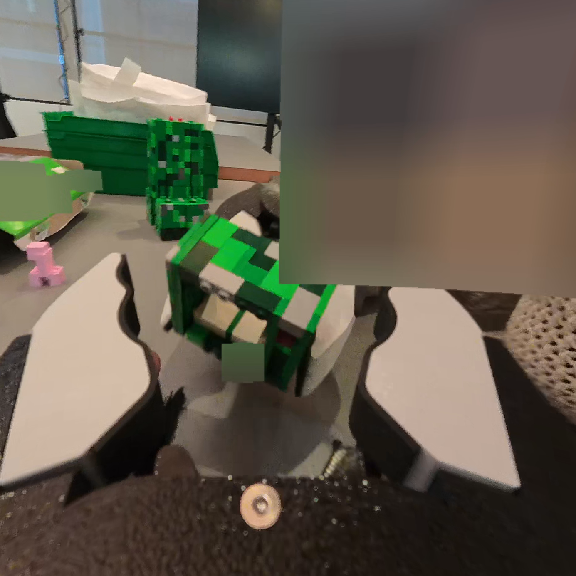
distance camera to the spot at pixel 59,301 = 9.1cm
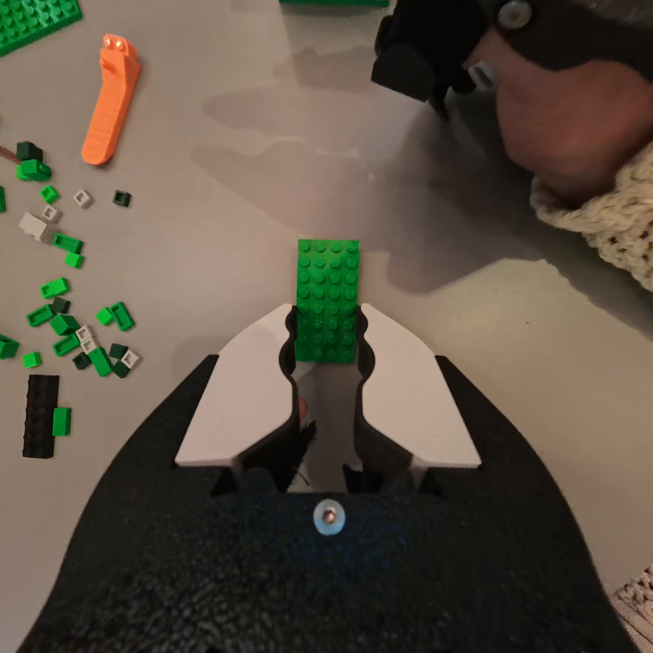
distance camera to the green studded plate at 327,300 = 14.4cm
